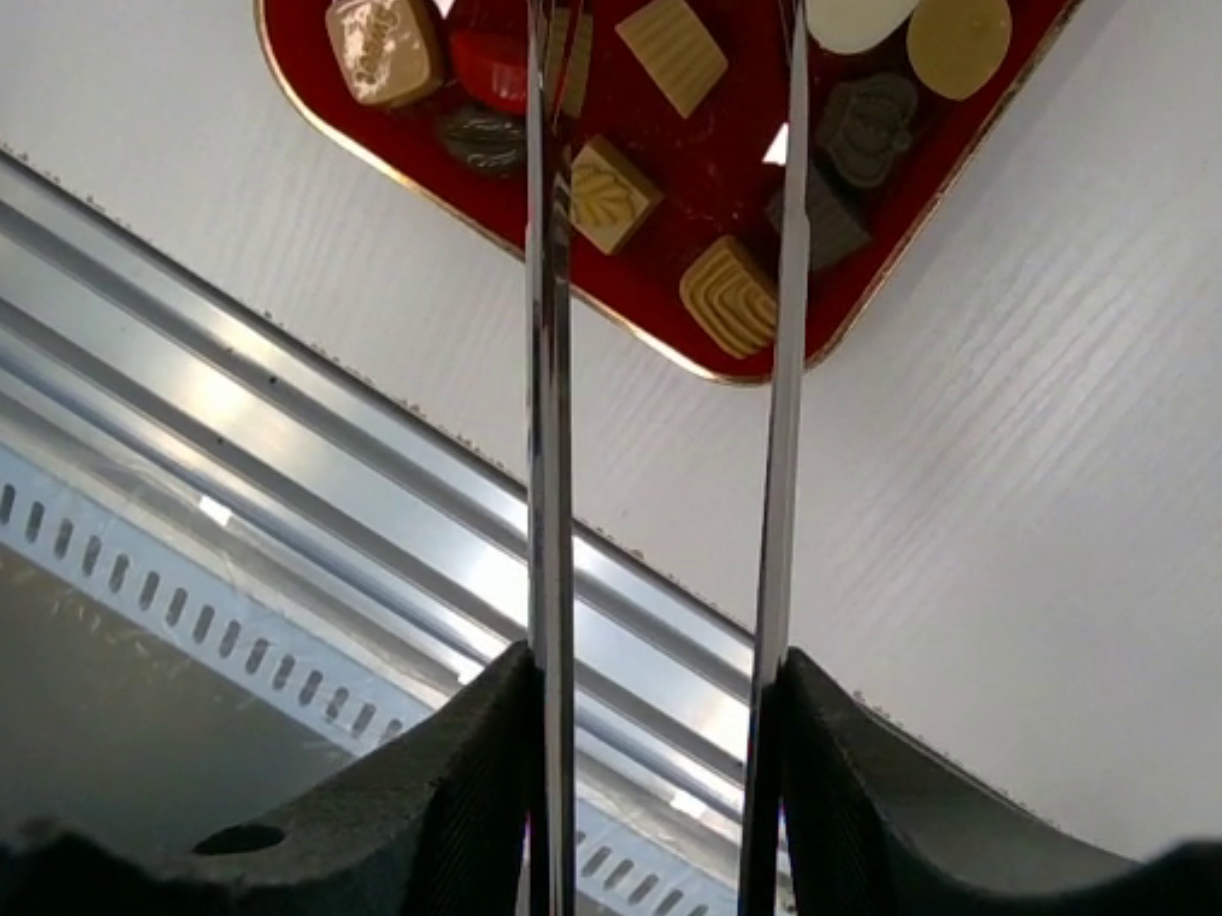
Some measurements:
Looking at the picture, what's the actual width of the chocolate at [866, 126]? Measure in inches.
Approximately 0.8 in.
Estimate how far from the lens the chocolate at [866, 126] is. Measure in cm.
The depth is 21.7 cm.
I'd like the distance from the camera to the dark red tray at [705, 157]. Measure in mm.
239 mm from the camera.
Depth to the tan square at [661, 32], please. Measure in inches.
That's 8.5 in.
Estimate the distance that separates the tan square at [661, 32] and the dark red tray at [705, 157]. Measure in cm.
Looks like 3.2 cm.
